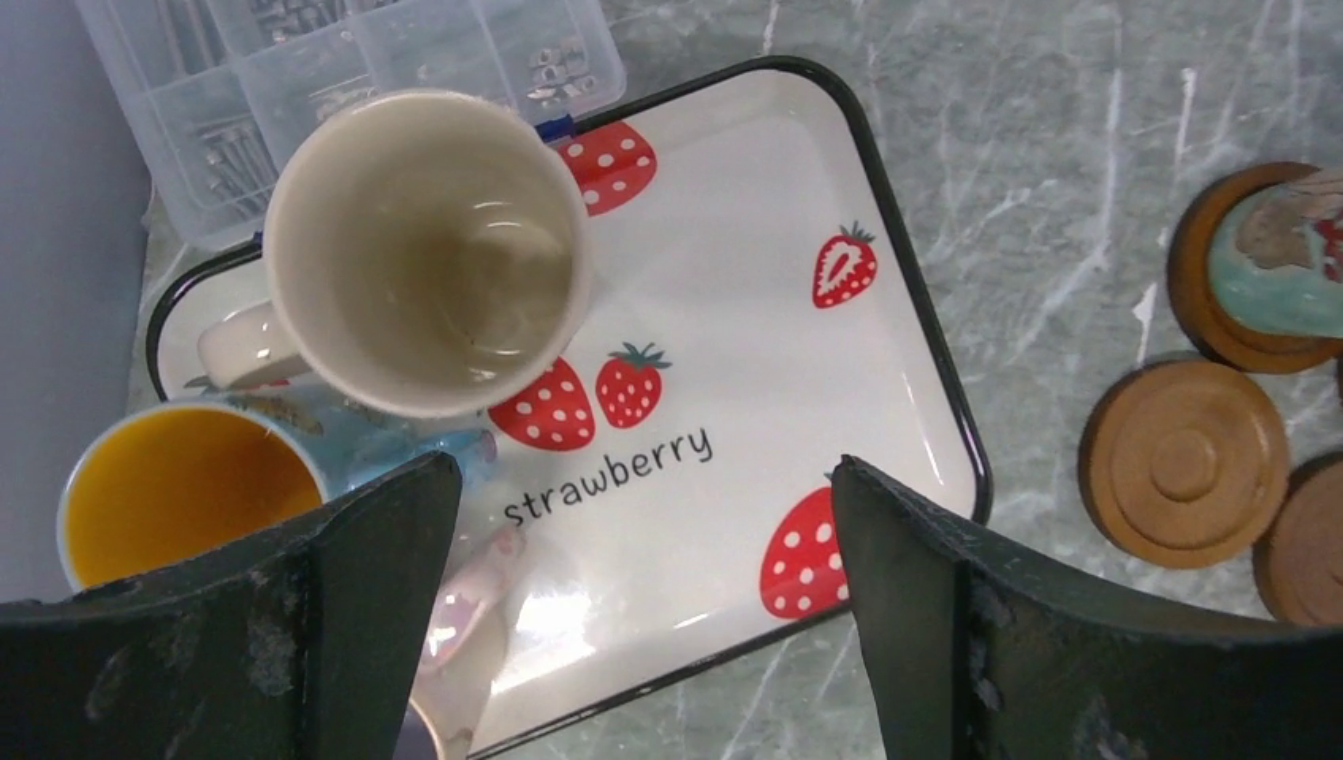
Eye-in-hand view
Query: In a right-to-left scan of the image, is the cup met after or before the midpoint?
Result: after
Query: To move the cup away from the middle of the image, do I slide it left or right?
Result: left
